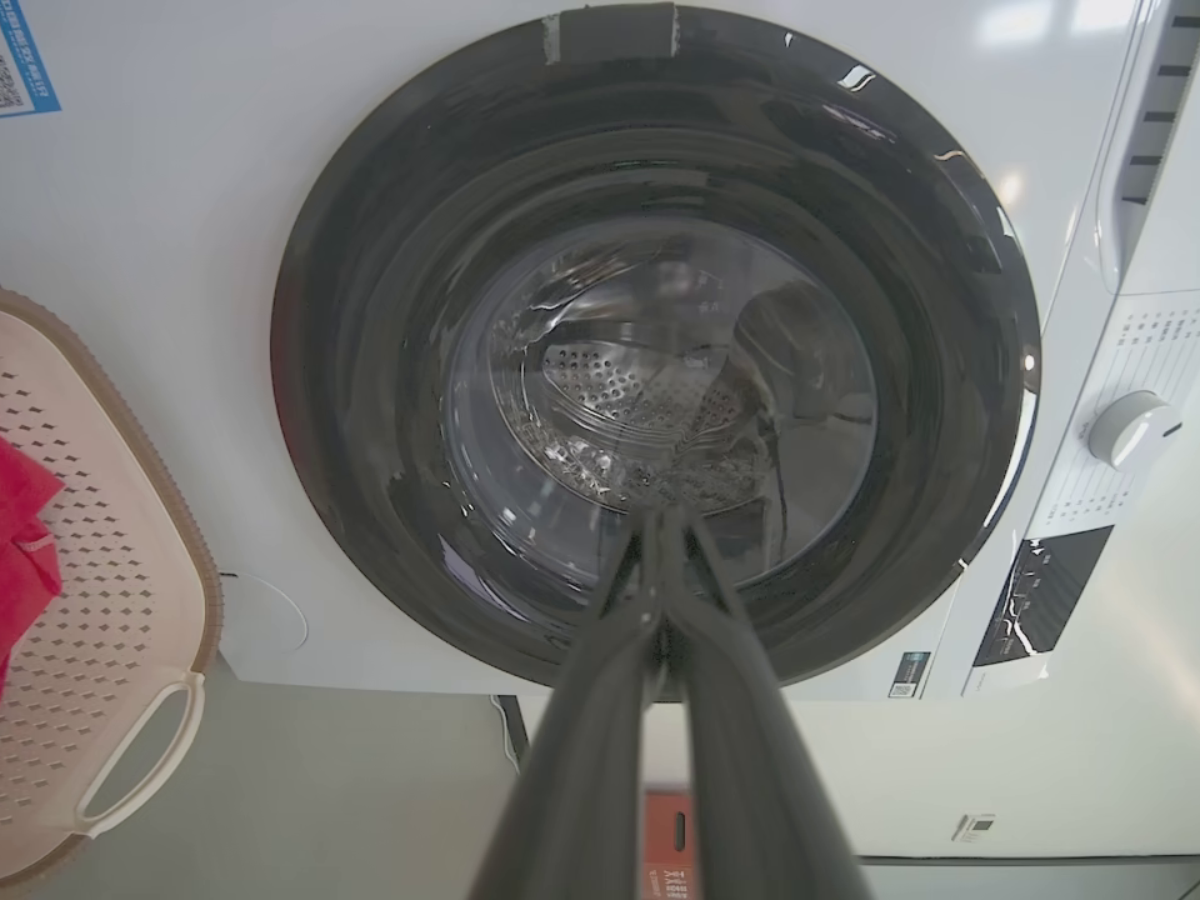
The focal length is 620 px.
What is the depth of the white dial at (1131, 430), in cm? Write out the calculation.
Real size ≈ 5.7 cm
Edges: (1106, 463), (1159, 396)
Apparent size = √((1159 − 1106)² + (463 − 396)²) = 85 px
Distance = focal length × real size / apparent size = 620 × 5.7 / 85 = 41.6 cm
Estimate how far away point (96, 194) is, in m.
0.379
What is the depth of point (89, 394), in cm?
37.2
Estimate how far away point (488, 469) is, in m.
0.488
